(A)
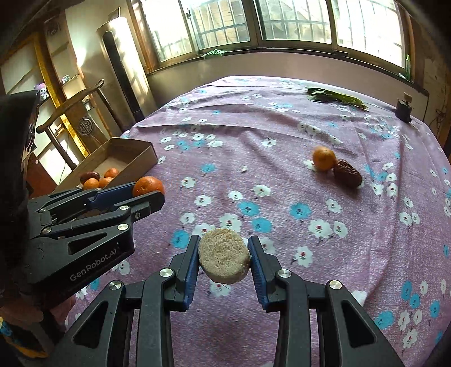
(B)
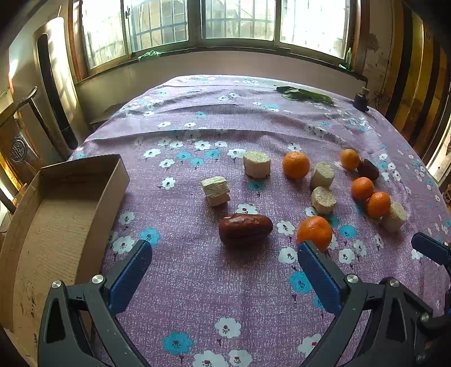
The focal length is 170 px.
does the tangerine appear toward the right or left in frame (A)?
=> Right
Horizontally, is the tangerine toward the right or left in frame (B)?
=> Right
